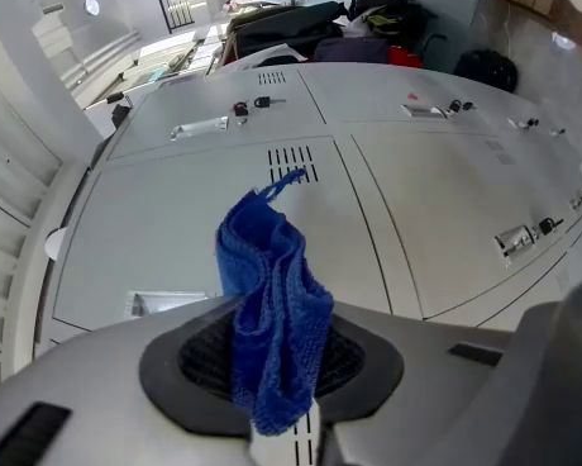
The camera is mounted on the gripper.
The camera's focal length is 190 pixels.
Q1. What depth does the camera see the spot at pixel (x=173, y=138) at? In cm, please. Reply in plain English.
A1. I'd say 27.2 cm.

Q2. In this photo, does the spot at pixel (x=402, y=152) lie less than 40 cm from the point the shot was taken from? Write 1 for yes and 0 for no.
A2. 1

Q3. camera to the spot at pixel (x=361, y=234) longer than camera to the spot at pixel (x=224, y=63)? Write 1 for yes and 0 for no.
A3. 0

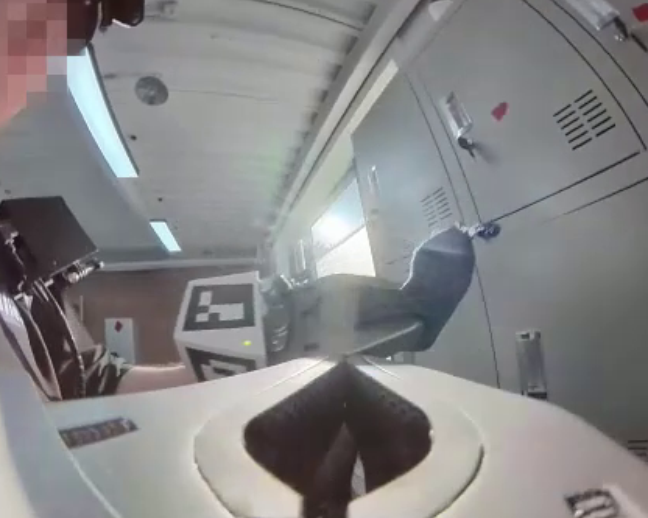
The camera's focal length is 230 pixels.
Q4. What depth does the camera see the spot at pixel (x=463, y=217) at? In cm, please. Reply in plain English.
A4. I'd say 36.9 cm.

Q5. In this photo, does the spot at pixel (x=223, y=246) lie less than 830 cm from the point the shot was taken from? Write 1 for yes and 0 for no.
A5. 1

Q6. camera to the spot at pixel (x=276, y=139) longer than camera to the spot at pixel (x=234, y=338)? Write 1 for yes and 0 for no.
A6. 1

